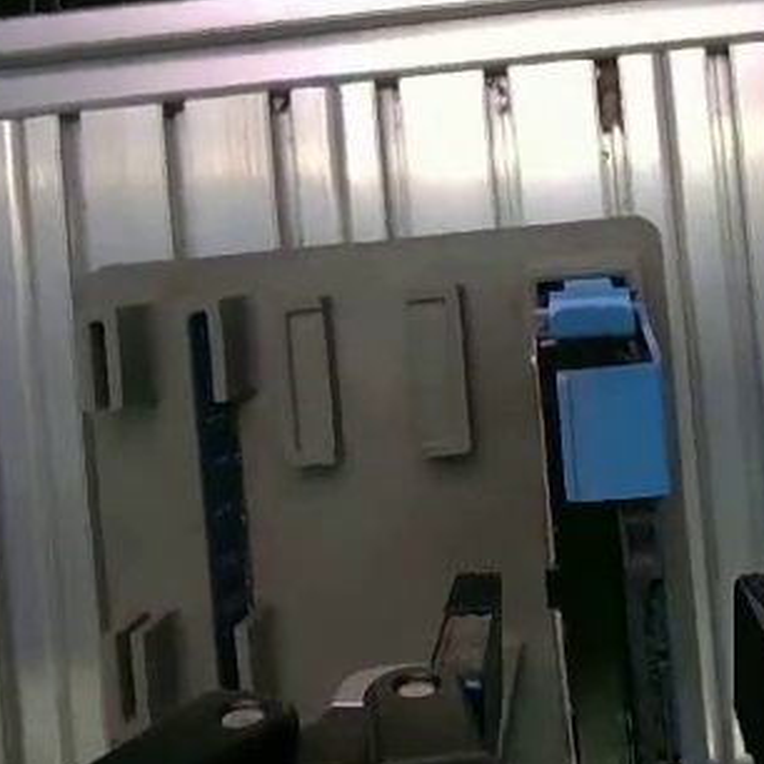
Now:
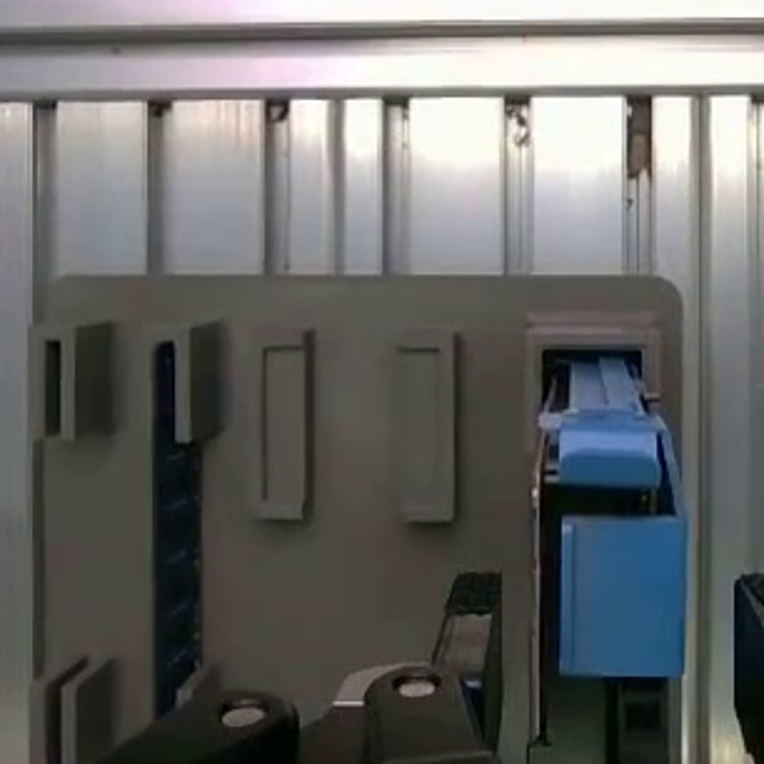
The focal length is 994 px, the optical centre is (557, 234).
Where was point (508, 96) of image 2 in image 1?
[487, 68]
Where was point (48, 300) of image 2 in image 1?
[86, 291]
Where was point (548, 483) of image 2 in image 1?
[543, 352]
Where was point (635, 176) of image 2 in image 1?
[608, 130]
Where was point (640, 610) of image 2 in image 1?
[629, 444]
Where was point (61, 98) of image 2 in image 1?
[83, 108]
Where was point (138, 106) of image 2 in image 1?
[154, 108]
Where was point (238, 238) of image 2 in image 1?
[254, 220]
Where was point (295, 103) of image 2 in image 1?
[295, 93]
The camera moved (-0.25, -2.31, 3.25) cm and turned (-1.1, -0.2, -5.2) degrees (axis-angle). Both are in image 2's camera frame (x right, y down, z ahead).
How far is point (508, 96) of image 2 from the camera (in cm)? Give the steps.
Same point in image 1: (487, 68)
Lens distortion: small
Without the rotation = (487, 68) rotated by (1.1, 0.2, 5.2) degrees = (506, 43)
Shift in y = 43 − 96 = -53 px
Pixels from centre = 43 − 234 = -191 px
Depth = (focal length × move down − pixels from centre × move ahead) / shift = (994 × (-2.31) − (-191) × 3.25) / (-53) = (-2296.14 − (-620.75)) / (-53) = -1675.39 / (-53) = 31.6 cm
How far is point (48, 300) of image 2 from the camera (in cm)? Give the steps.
Same point in image 1: (86, 291)
Lens distortion: small
Without the rotation = (86, 291) rotated by (1.1, 0.2, 5.2) degrees = (88, 229)
Shift in y = 229 − 300 = -71 px
Pixels from centre = 229 − 234 = -5 px
Depth = (focal length × move down − pixels from centre × move ahead) / shift = (994 × (-2.31) − (-5) × 3.25) / (-71) = (-2296.14 − (-16.25)) / (-71) = -2279.89 / (-71) = 32.1 cm
